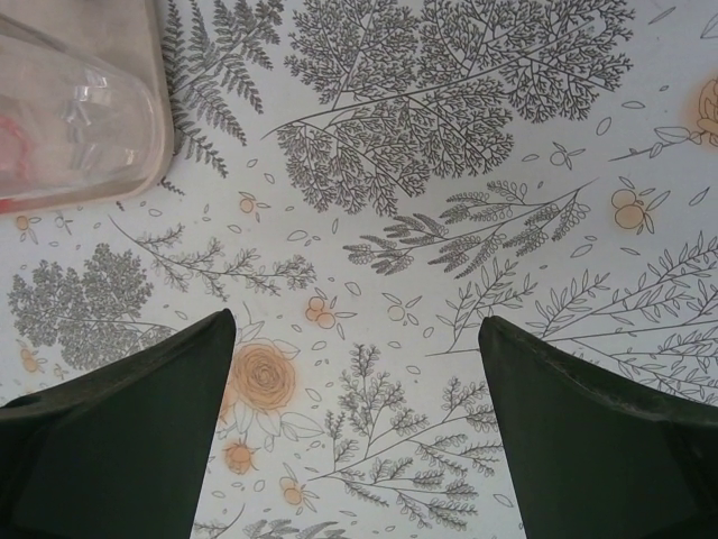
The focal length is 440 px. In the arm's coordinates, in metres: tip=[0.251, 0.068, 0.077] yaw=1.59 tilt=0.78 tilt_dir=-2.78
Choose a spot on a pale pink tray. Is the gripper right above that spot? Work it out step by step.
Pale pink tray: at (116, 30)
Going straight down, the gripper lands at: (402, 289)
Error right in the image ≈ -0.153 m
Error up in the image ≈ 0.130 m
Image right, in the arm's axes = (cos(yaw), sin(yaw)) = (cos(1.59), sin(1.59)) = (-0.019, 1.000)
Image up, in the arm's axes = (-sin(yaw), cos(yaw)) = (-1.000, -0.019)
Move = error right × image right + error up × image up = -0.153 × (-0.019, 1.000) + 0.130 × (-1.000, -0.019) = (-0.127, -0.155) m
New position = tip + move = (0.251, 0.068) + (-0.127, -0.155) = (0.124, -0.087) m
Length of the move = √((-0.127)² + (-0.155)²) = 0.200 m
Lined up (within 0.02 m)? 0.200 ≥ 0.02, so no
